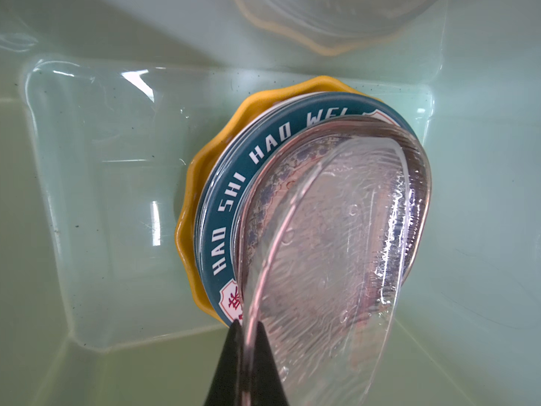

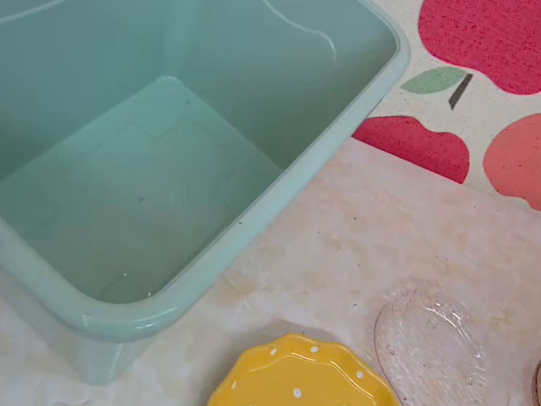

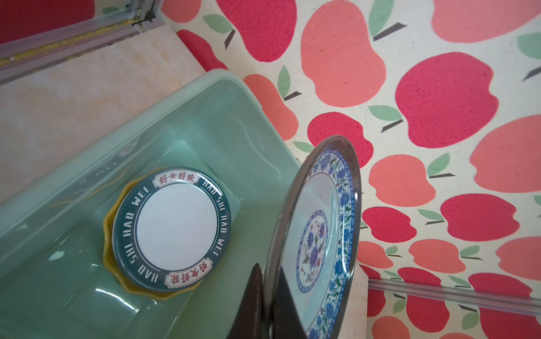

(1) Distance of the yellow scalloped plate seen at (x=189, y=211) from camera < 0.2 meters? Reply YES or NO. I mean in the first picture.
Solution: YES
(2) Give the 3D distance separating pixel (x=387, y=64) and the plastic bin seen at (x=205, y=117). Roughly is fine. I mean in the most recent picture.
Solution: I get 0.34 meters.
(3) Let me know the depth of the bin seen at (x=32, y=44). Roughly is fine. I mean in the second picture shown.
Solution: 0.37 meters, roughly.
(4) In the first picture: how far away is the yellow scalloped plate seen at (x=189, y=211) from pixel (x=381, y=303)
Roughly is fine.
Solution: Approximately 0.16 meters.
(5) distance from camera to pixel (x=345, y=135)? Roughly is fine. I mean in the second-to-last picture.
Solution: It's about 0.33 meters away.
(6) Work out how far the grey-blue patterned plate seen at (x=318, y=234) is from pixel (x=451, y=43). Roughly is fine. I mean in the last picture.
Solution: I get 0.37 meters.
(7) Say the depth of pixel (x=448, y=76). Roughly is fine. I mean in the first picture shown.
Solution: Looks like 0.23 meters.
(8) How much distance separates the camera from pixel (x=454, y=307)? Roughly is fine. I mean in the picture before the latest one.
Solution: It's 0.54 meters away.
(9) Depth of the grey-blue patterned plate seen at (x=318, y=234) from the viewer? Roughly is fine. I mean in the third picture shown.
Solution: The camera is 0.16 meters from the grey-blue patterned plate seen at (x=318, y=234).
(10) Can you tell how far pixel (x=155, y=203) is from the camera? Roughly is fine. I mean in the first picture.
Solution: Pixel (x=155, y=203) sits about 0.17 meters away.
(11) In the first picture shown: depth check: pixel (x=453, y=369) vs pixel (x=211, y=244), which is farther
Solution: It would be pixel (x=453, y=369).
